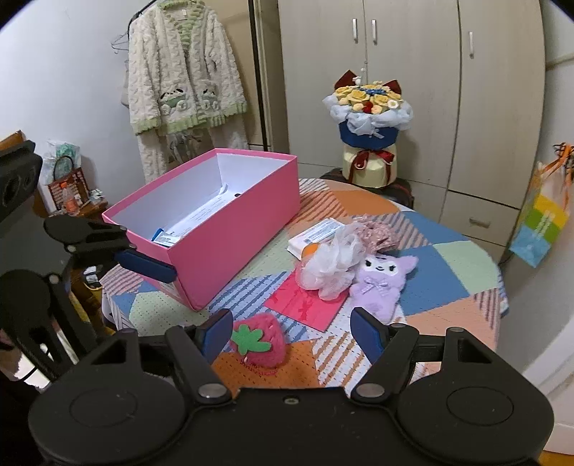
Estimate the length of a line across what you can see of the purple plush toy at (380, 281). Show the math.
Physical size: about 6.1 cm
Opposite edges: (356, 271), (401, 290)
Size in pixels = sqrt((401 - 356)^2 + (290 - 271)^2) = 49 px
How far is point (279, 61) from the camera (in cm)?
100.4
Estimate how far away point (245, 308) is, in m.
0.335
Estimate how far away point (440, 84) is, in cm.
68.9
